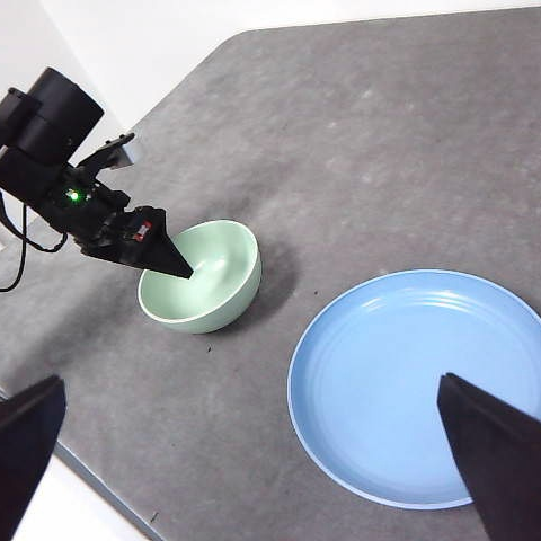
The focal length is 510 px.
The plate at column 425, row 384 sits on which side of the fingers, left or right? right
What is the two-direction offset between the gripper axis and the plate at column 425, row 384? 13.5 centimeters right; 15.5 centimeters down
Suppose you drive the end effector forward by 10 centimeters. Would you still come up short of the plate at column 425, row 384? yes
